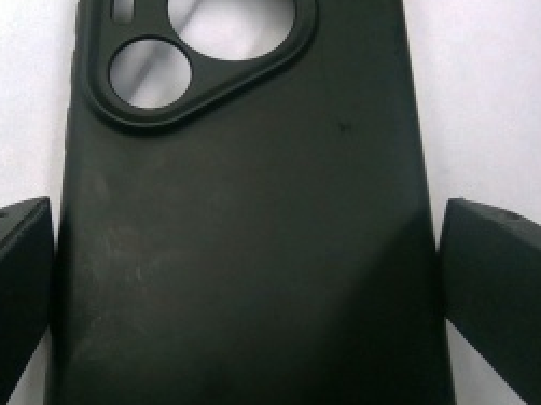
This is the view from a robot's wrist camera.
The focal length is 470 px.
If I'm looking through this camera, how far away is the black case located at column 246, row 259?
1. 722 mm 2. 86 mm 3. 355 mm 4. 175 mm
2. 86 mm

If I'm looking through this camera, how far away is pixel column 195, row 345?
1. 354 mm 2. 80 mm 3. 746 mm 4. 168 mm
2. 80 mm

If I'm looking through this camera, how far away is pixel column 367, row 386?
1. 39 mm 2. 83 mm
2. 83 mm

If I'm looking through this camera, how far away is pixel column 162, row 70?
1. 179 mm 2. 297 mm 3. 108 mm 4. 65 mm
3. 108 mm

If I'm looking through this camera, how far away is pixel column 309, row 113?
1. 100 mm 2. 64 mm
1. 100 mm

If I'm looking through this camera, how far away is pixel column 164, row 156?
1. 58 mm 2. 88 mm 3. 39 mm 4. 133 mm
2. 88 mm

